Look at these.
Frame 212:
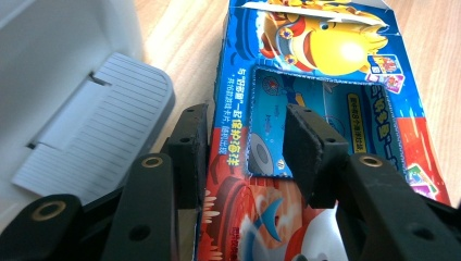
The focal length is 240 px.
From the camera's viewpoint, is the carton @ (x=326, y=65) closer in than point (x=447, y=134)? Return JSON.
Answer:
{"estimate": true}
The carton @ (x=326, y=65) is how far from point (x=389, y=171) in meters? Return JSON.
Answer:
{"estimate_m": 0.071}
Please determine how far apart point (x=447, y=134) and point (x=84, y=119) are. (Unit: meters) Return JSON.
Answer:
{"estimate_m": 0.209}
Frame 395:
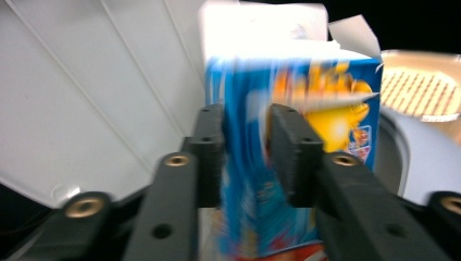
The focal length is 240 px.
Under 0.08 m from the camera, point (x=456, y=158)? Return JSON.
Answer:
{"estimate": false}
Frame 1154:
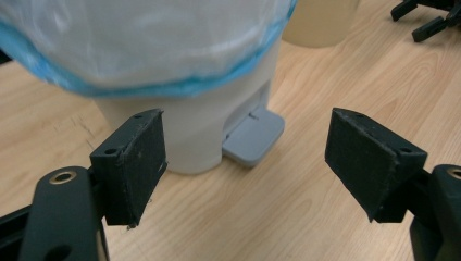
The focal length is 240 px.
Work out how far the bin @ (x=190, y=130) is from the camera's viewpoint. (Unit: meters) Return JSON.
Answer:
{"estimate_m": 0.189}
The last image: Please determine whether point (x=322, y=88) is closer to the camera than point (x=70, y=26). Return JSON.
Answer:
{"estimate": false}
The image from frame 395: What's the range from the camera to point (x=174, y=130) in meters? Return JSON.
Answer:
{"estimate_m": 0.168}
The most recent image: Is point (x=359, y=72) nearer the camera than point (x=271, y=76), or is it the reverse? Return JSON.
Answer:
{"estimate": "point (x=271, y=76)"}
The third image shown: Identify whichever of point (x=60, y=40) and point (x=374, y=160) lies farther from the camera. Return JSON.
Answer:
{"estimate": "point (x=60, y=40)"}
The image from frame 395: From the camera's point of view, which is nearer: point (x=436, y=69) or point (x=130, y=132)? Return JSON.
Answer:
{"estimate": "point (x=130, y=132)"}
